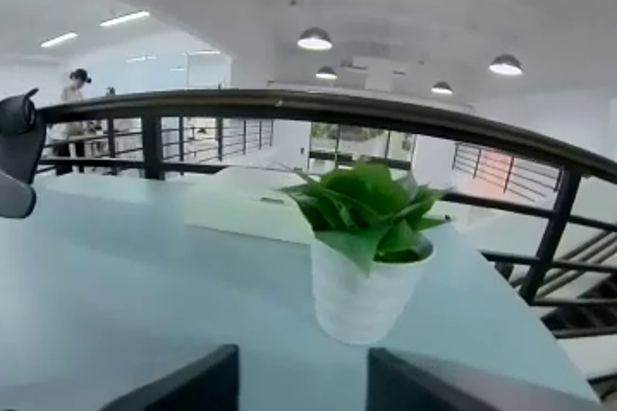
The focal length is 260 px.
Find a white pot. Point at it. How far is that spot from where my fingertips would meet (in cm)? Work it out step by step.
Where the fingertips would meet: pixel (286, 347), depth: about 10.7 cm
White pot: pixel (363, 291), depth: about 19.9 cm
Forward = object depth - fingertip depth = 19.9 - 10.7 = 9.2 cm
Right of the fingertips: about 5.5 cm
Down from the fingertips: about -0.1 cm
Straight-line distance = sqrt(forward^2 + right^2 + down^2) = sqrt(9.2^2 + 5.5^2 + (-0.1)^2) = 10.7 cm
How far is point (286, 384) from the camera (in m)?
0.179
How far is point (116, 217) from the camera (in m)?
0.431
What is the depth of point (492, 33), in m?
3.535
